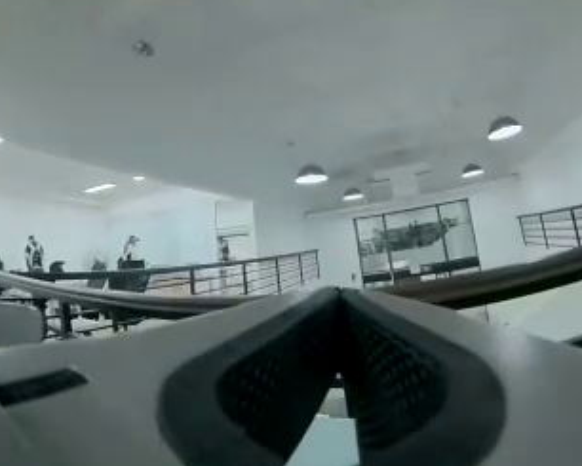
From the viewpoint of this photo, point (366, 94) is 152.2 inches away.
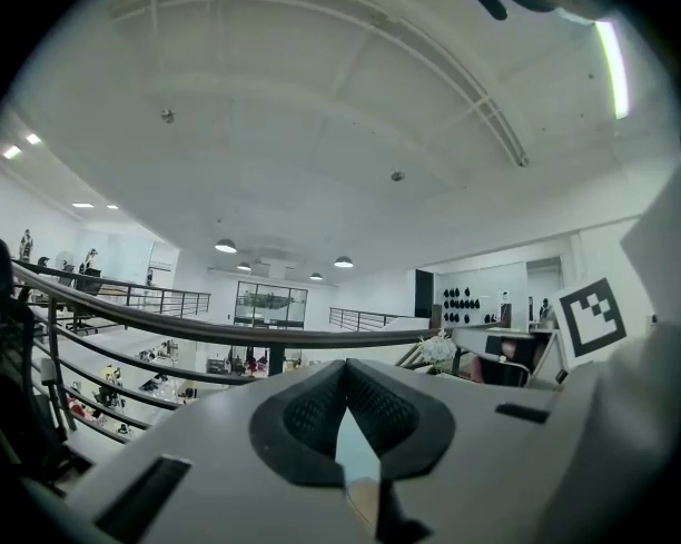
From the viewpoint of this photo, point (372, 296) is 226.3 inches away.
